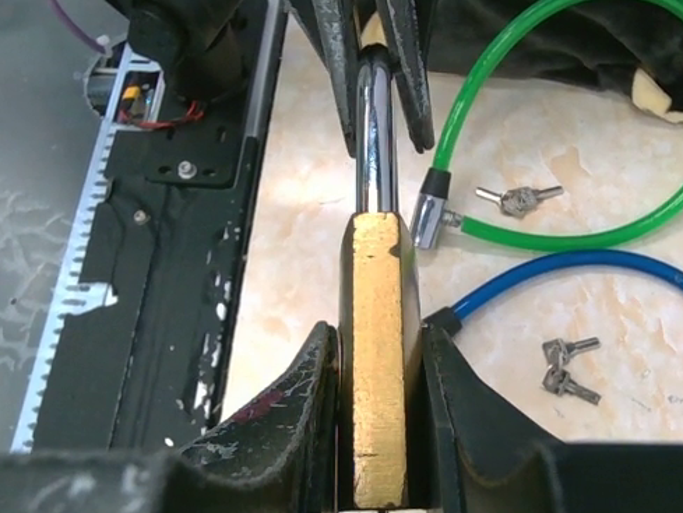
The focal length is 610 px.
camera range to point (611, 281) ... 42.4 cm
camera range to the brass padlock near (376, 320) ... 10.8 cm
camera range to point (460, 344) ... 42.1 cm
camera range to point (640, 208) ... 44.2 cm
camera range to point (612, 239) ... 42.6 cm
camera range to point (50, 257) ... 47.3 cm
